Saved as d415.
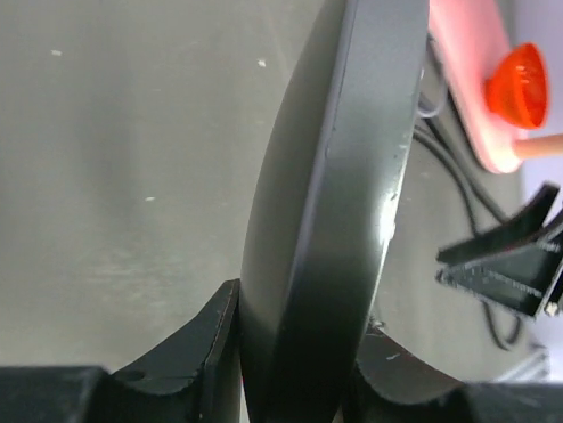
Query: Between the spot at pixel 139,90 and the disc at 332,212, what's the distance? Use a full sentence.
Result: A straight line from the spot at pixel 139,90 to the disc at 332,212 would be 274 mm long.
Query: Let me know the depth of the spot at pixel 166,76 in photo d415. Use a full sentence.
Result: Measured from the camera, the spot at pixel 166,76 in photo d415 is 328 mm away.
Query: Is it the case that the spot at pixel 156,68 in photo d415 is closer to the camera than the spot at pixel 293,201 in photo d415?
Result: No
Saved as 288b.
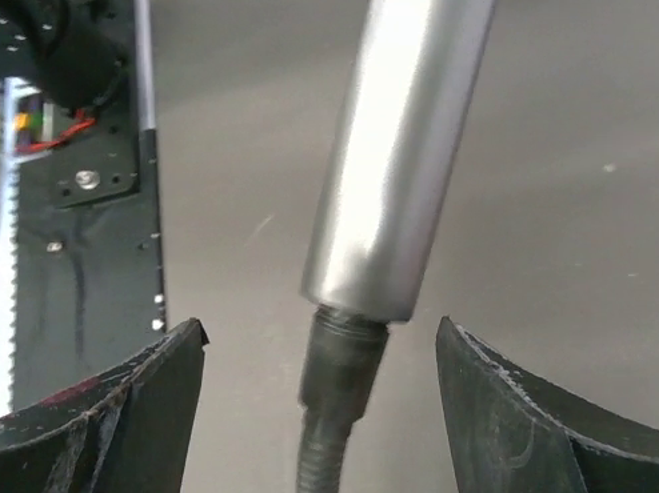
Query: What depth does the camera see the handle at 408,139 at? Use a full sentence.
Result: The range from the camera to the handle at 408,139 is 132 mm.
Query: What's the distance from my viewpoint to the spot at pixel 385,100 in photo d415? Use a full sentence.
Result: The distance from the camera to the spot at pixel 385,100 in photo d415 is 77 mm.
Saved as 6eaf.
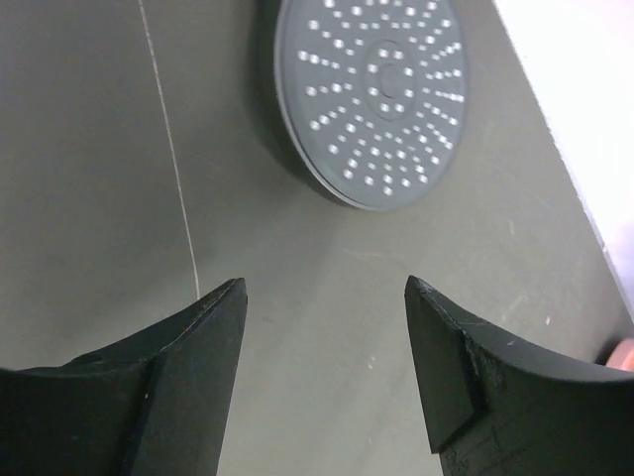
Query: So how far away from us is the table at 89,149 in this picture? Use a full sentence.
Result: In camera coordinates, the table at 89,149 has a depth of 133 mm.
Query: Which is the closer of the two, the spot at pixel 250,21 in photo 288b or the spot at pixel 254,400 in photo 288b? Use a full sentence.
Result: Between the spot at pixel 250,21 in photo 288b and the spot at pixel 254,400 in photo 288b, the lens is nearest to the spot at pixel 254,400 in photo 288b.
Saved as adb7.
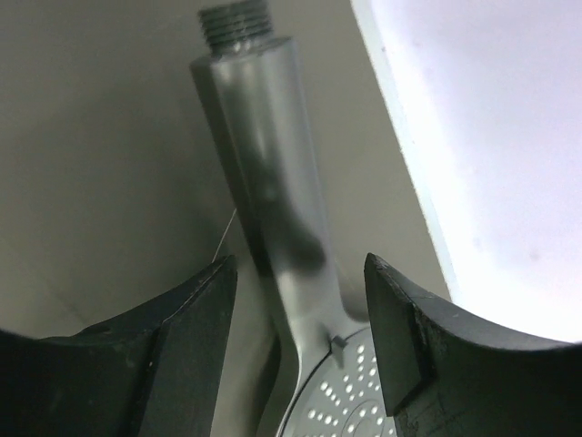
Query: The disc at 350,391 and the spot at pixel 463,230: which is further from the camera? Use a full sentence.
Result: Of the disc at 350,391 and the spot at pixel 463,230, the camera is farther from the spot at pixel 463,230.
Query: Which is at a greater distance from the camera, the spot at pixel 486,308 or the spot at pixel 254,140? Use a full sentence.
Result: When the spot at pixel 486,308 and the spot at pixel 254,140 are compared by camera distance, the farther is the spot at pixel 486,308.
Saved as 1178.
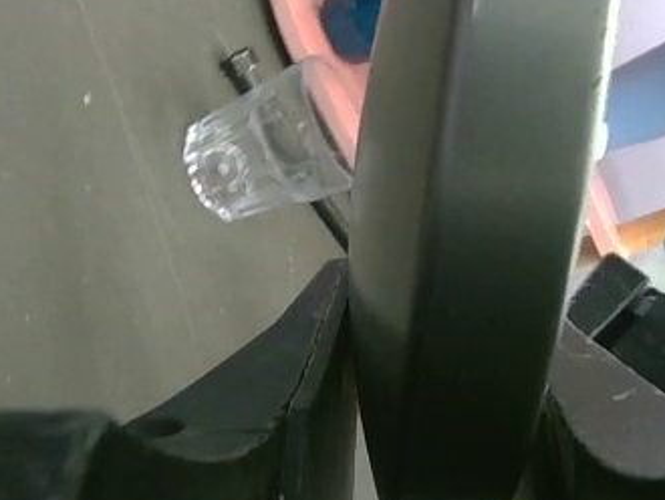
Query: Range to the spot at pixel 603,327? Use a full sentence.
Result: The depth at the spot at pixel 603,327 is 322 mm.
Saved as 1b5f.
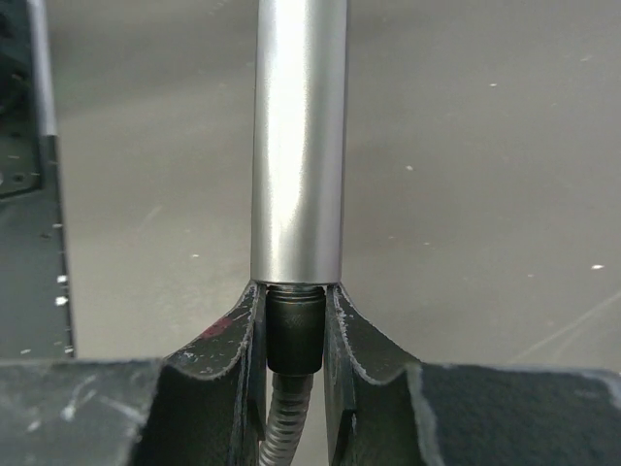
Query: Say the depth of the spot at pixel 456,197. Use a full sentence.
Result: The distance between the lens and the spot at pixel 456,197 is 304 mm.
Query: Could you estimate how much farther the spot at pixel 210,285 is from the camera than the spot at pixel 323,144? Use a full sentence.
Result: Measured from the camera, the spot at pixel 210,285 sits behind the spot at pixel 323,144 by 166 mm.
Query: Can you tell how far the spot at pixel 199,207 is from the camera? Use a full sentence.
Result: In camera coordinates, the spot at pixel 199,207 has a depth of 308 mm.
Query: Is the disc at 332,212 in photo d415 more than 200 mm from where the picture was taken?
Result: No
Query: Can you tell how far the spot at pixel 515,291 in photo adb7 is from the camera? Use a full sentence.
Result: Measured from the camera, the spot at pixel 515,291 in photo adb7 is 273 mm away.
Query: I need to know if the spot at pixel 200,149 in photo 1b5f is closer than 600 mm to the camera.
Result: Yes
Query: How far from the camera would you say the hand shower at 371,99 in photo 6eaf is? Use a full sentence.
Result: The depth of the hand shower at 371,99 in photo 6eaf is 173 mm.
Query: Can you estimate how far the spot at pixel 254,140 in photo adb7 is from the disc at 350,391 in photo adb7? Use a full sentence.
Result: Measured point to point, the disc at 350,391 in photo adb7 and the spot at pixel 254,140 in photo adb7 are 130 mm apart.
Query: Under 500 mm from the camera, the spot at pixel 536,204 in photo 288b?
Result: Yes
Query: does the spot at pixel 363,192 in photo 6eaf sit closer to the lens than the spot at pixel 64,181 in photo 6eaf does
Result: No
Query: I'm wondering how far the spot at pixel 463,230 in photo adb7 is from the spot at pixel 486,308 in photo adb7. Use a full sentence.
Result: Going straight from the spot at pixel 486,308 in photo adb7 to the spot at pixel 463,230 in photo adb7 covers 86 mm.
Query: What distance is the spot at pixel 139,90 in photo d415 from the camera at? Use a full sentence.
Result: The spot at pixel 139,90 in photo d415 lies at roughly 313 mm from the camera.
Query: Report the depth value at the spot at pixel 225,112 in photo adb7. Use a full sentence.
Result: The spot at pixel 225,112 in photo adb7 sits 102 mm from the camera.
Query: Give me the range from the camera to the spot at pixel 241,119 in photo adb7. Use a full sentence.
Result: The estimated depth of the spot at pixel 241,119 in photo adb7 from the camera is 103 mm.
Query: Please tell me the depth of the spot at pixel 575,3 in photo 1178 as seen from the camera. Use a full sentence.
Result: The range from the camera to the spot at pixel 575,3 in photo 1178 is 64 mm.
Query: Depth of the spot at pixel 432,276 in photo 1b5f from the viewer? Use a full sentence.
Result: Along the camera's viewing axis, the spot at pixel 432,276 in photo 1b5f is 291 mm out.
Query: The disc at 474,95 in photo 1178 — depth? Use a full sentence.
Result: Relative to the camera, the disc at 474,95 in photo 1178 sits at a depth of 66 mm.
